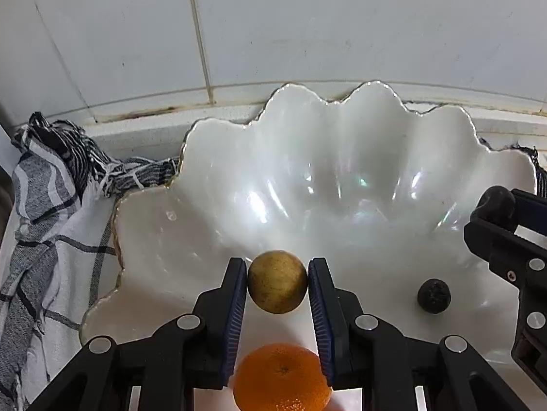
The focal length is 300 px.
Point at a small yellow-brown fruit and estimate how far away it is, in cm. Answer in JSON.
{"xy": [278, 282], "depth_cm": 11.0}
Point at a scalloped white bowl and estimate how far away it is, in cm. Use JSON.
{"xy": [310, 171], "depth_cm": 19.3}
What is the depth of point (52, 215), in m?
0.179
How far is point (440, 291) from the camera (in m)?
0.155
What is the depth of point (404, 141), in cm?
19.6
